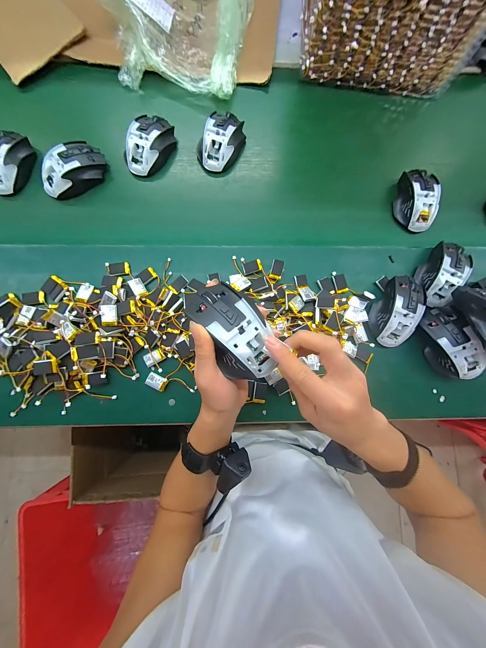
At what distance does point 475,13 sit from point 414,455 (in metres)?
0.692

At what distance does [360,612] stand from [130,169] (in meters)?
0.648

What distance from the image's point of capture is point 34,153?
42.1cm

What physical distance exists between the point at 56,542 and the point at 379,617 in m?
1.098

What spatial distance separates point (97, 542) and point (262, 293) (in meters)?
1.192

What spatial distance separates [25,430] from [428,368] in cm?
164.6

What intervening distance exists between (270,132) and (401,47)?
26.1 cm

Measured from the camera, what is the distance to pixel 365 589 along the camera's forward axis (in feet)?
0.648

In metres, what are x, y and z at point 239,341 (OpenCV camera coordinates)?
(-0.004, 0.017, 0.220)

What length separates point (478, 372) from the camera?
0.351 meters

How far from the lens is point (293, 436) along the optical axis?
43.1cm

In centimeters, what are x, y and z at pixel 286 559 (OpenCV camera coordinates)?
(4.7, 25.6, 24.1)

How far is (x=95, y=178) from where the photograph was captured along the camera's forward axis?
1.324 ft

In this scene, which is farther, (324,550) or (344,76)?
(344,76)

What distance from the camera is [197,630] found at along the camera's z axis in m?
0.180

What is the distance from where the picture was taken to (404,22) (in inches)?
14.69

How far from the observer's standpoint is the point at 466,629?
0.172 m

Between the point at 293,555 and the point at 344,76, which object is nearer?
the point at 293,555

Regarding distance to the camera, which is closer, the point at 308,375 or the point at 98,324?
the point at 308,375

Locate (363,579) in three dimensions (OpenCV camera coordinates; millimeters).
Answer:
(112, 235, 205)

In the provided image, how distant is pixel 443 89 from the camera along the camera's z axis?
461 mm

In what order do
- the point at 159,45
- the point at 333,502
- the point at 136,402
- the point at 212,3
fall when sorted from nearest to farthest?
the point at 333,502
the point at 136,402
the point at 159,45
the point at 212,3

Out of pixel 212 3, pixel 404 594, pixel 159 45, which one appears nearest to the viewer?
pixel 404 594
